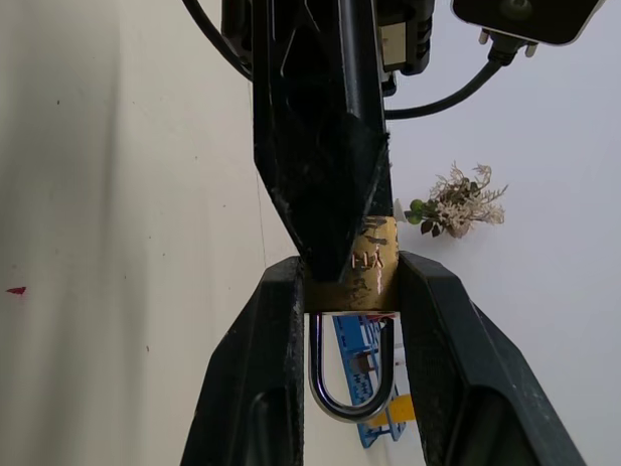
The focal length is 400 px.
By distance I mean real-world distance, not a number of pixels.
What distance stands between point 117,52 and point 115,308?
0.156 m

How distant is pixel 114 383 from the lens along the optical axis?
167 mm

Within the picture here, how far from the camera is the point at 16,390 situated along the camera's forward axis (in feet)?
0.407

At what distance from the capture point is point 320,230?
8.0 cm

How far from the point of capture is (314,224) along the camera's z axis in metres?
0.080

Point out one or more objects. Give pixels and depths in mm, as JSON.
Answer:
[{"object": "brass padlock", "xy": [368, 277], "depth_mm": 91}]

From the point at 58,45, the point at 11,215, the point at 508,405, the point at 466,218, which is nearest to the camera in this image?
the point at 508,405

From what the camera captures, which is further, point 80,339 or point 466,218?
point 466,218

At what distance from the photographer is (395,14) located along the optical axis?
118mm

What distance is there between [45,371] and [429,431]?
131 mm

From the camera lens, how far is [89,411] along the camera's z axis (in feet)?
0.494

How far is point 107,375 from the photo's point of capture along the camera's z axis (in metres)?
0.165

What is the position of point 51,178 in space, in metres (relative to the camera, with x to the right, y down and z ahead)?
(-0.107, -0.022, 0.161)

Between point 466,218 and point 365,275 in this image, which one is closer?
point 365,275

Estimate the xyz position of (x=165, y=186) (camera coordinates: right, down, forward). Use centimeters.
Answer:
(-9.1, -2.9, 24.8)

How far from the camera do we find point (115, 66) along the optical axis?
0.232 m

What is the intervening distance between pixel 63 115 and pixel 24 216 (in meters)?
0.062
